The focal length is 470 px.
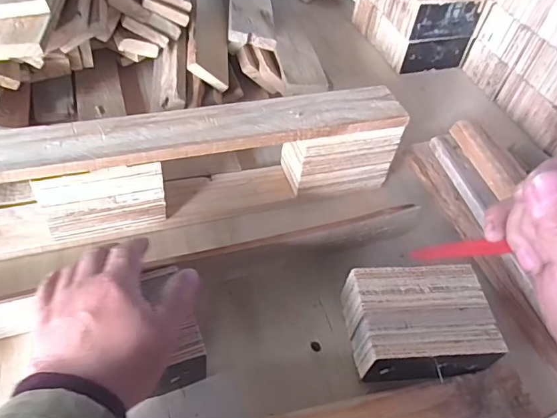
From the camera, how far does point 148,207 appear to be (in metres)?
0.49

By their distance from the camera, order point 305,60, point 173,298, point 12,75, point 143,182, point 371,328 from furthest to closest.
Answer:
point 305,60 → point 12,75 → point 143,182 → point 371,328 → point 173,298

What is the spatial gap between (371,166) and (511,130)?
0.28 meters

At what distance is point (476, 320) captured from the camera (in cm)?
43.4

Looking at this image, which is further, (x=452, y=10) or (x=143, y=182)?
(x=452, y=10)

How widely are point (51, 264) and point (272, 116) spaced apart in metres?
0.28

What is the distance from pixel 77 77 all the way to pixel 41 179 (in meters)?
0.32

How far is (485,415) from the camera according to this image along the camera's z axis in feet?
1.40

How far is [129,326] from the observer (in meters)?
0.32

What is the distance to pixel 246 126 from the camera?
474mm

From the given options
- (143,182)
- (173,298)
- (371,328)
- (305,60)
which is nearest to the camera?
(173,298)

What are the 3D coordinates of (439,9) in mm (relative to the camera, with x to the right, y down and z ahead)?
(247, -306, 715)

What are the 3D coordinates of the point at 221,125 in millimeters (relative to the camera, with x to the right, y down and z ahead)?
(-59, -85, 473)

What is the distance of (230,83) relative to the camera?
625 millimetres

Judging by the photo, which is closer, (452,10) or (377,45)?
(452,10)

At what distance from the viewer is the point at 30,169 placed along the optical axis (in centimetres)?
40.5

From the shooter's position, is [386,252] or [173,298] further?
[386,252]

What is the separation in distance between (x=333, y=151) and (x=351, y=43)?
39.7 centimetres

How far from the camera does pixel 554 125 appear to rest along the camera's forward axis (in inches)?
26.30

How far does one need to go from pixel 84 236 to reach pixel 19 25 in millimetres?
220

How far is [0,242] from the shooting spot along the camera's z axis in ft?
1.58

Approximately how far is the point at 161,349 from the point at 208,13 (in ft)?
1.65

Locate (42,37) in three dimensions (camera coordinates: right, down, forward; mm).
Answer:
(-228, -166, 433)
